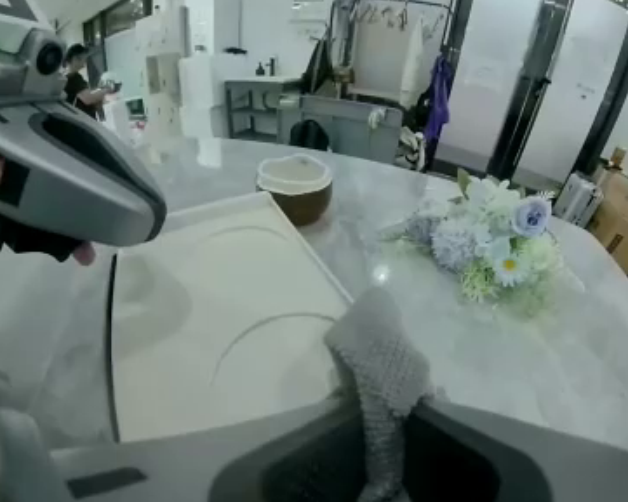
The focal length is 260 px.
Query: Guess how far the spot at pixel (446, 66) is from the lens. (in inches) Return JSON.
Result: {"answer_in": 70.8}
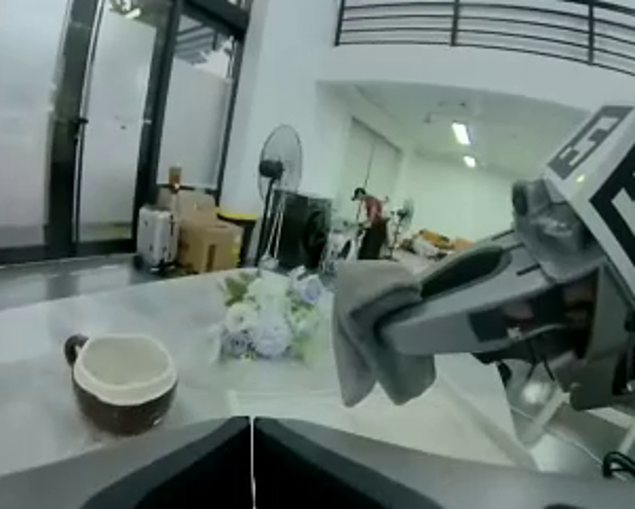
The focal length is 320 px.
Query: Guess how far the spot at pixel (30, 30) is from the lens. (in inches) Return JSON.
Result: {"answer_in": 55.1}
